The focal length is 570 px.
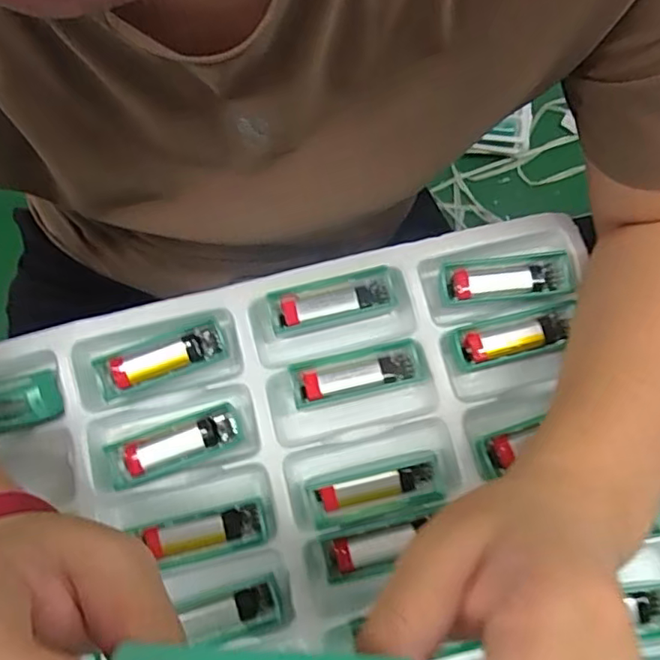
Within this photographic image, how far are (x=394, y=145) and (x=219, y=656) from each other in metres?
0.26

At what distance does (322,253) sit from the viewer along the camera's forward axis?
46.3 cm

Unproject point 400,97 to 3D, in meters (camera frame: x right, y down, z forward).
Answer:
(0.036, -0.118, 0.289)

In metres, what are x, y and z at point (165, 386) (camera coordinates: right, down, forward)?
(-0.103, 0.036, 0.358)

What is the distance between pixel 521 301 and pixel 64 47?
28.1 cm

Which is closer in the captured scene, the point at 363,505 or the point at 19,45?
the point at 19,45

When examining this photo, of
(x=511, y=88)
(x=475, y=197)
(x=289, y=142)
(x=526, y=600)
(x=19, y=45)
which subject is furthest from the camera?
(x=475, y=197)

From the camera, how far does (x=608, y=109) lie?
274 millimetres

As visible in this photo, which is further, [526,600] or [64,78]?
[64,78]

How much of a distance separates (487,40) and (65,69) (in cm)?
18.6

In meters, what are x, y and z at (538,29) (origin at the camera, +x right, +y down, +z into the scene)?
(0.089, -0.127, 0.242)

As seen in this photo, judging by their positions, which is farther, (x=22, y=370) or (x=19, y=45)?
(x=22, y=370)

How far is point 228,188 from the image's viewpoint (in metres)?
0.35

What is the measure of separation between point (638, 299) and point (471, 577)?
0.20 meters

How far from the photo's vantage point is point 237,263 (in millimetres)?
448

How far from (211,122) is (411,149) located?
110mm

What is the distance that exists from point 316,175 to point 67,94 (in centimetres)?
14.3

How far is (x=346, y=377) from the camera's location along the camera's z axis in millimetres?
350

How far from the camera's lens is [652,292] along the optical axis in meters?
0.30

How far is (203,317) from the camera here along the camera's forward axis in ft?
1.18

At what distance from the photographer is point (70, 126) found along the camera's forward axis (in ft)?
0.90

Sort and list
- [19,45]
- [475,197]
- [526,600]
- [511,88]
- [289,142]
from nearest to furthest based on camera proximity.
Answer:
[526,600], [19,45], [511,88], [289,142], [475,197]

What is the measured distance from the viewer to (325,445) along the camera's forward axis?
342mm
